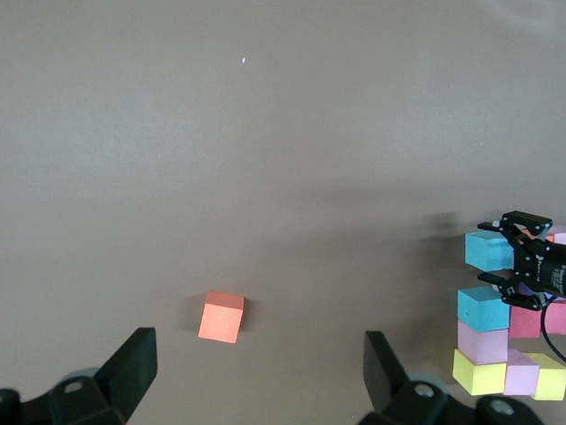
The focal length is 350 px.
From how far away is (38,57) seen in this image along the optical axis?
1.781 ft

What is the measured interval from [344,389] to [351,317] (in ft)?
0.494

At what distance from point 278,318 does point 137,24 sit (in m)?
0.544

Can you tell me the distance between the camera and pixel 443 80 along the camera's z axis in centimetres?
60.7

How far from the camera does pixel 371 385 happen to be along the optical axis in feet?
0.448

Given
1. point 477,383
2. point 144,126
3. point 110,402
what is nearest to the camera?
point 110,402

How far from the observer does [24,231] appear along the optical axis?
0.578 metres

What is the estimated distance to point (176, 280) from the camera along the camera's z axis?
2.017 feet

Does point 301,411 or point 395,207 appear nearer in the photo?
point 395,207

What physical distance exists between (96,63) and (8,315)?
0.448 m

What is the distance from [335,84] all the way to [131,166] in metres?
0.365

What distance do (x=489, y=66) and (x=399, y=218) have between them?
306mm

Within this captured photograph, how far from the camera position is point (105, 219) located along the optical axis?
0.588 m

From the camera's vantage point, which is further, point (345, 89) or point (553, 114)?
point (553, 114)

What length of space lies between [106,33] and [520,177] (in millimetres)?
752

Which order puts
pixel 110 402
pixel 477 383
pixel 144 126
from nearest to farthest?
pixel 110 402, pixel 144 126, pixel 477 383

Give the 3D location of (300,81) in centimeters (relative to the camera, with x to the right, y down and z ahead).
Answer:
(2.9, -21.7, 58.5)

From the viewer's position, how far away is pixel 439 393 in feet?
0.341

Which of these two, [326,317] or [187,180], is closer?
[187,180]

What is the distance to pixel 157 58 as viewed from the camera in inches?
22.03

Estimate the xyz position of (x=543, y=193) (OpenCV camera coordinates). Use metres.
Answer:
(0.489, -0.036, 0.656)

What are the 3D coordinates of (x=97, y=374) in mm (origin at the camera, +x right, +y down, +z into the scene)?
(-61, 53, 114)

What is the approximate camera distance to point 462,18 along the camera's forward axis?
595mm
